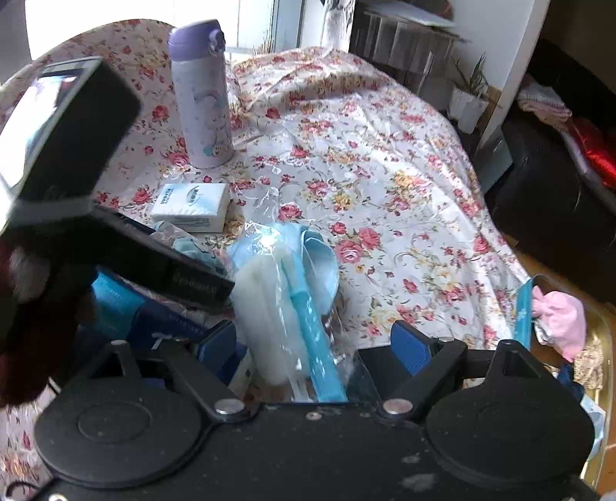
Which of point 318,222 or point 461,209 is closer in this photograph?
point 318,222

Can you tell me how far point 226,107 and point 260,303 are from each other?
23.8 centimetres

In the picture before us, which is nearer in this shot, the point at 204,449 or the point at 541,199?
the point at 204,449

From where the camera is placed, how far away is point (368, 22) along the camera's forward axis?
1.842 ft

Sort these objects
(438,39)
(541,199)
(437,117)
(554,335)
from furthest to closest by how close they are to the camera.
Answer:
(541,199) > (438,39) > (437,117) > (554,335)

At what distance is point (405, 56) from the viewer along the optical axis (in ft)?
1.969

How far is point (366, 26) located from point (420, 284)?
704 millimetres

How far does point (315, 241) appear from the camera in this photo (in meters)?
0.201

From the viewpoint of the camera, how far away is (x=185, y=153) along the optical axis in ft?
1.083

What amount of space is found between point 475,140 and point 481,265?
30.92 inches

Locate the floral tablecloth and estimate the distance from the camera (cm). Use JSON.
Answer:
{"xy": [385, 173], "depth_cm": 34.6}

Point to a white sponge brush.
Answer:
(266, 308)

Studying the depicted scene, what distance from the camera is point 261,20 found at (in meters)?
0.922

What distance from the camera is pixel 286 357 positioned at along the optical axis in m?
0.147

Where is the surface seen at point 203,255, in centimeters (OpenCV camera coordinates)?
(-8.3, 0.1, 20.6)

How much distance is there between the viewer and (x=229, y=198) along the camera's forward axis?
275mm

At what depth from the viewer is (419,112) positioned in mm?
497

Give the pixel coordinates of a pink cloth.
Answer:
(558, 316)

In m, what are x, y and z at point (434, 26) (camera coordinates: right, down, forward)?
(0.317, -0.599, 0.527)

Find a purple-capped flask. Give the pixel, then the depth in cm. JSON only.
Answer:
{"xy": [202, 96], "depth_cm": 24.7}

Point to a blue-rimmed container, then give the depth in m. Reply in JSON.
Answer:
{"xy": [524, 308], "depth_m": 0.253}

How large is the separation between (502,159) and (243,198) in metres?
0.826
